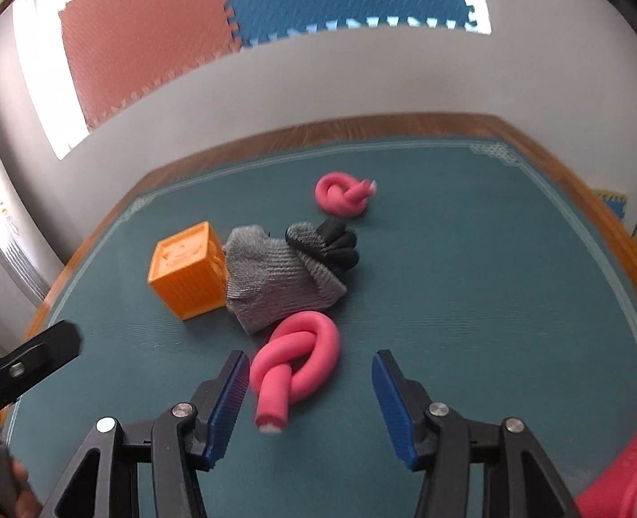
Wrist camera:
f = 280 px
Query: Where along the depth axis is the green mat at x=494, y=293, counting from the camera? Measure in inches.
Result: 6.7in, roughly.
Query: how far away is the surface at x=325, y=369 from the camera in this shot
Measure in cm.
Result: It's 13.9cm away.
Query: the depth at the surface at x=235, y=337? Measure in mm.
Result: The surface at x=235, y=337 sits about 189mm away.
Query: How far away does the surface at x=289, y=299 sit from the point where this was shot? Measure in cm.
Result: Looks like 16.5cm.
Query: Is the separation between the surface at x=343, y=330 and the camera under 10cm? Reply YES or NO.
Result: NO
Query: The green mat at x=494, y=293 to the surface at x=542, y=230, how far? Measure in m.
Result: Approximately 0.114m.
